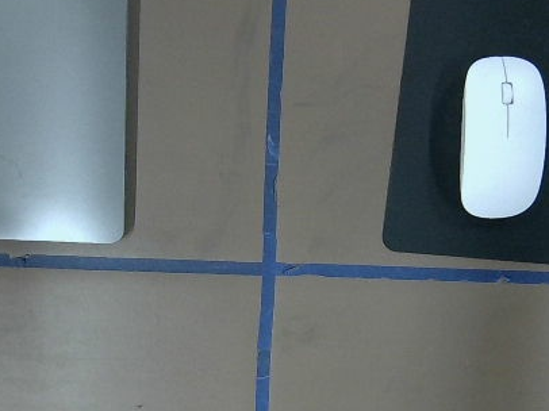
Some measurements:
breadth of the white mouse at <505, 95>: 5.8 cm.
